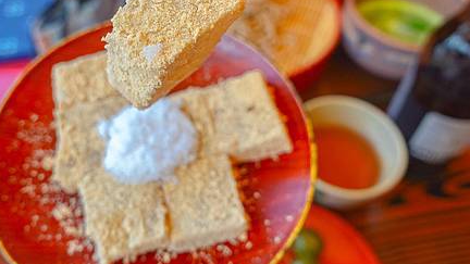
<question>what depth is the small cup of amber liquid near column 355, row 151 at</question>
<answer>26.2 inches</answer>
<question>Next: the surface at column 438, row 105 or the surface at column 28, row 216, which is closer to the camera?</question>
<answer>the surface at column 28, row 216</answer>
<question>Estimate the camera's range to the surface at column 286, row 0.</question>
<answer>29.5 inches</answer>
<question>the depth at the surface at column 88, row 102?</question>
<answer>21.9 inches</answer>
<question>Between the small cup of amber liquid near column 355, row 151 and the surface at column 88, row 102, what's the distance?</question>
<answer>9.4 inches</answer>
